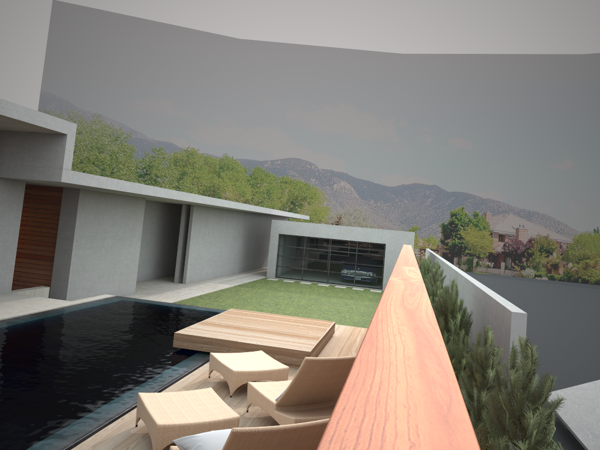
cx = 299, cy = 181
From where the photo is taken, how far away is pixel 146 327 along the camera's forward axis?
8.76 m

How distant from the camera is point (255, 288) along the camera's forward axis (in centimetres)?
2016

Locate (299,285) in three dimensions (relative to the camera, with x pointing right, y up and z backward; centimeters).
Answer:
(-1, -456, -2267)

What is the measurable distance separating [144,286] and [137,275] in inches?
46.4

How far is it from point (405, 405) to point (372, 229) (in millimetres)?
23834

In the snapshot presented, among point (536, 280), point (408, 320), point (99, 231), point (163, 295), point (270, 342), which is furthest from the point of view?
point (536, 280)

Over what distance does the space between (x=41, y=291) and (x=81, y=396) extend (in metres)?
7.36

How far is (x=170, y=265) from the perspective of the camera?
21378 mm

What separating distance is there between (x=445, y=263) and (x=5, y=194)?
44.0ft

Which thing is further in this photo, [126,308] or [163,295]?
[163,295]

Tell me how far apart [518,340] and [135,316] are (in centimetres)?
765

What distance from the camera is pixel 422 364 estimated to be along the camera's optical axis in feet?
2.64

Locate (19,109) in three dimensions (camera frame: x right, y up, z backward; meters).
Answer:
(-4.71, 1.20, -8.68)

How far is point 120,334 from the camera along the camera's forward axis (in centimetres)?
808

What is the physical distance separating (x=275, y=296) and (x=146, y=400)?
1393cm

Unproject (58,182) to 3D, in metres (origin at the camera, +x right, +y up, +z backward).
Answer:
(-4.77, -0.02, -10.23)

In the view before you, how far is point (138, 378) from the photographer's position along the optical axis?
19.9ft

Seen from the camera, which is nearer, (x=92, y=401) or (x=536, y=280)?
(x=92, y=401)

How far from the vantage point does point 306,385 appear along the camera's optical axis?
4615 mm

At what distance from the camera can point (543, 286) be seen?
137 ft

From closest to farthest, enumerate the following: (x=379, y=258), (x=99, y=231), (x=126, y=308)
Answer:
(x=126, y=308), (x=99, y=231), (x=379, y=258)

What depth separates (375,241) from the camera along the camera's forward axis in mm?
24052

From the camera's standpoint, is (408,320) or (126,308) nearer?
(408,320)
